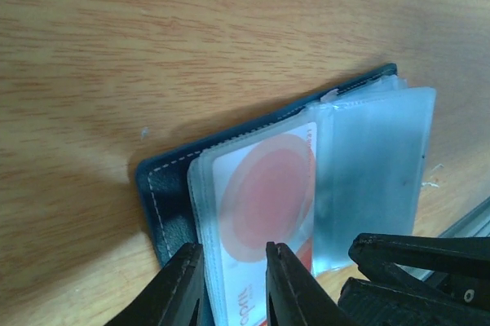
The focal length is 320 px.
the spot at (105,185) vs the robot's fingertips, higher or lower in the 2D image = Higher.
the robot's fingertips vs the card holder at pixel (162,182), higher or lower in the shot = Lower.
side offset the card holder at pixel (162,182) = 23 millimetres left.
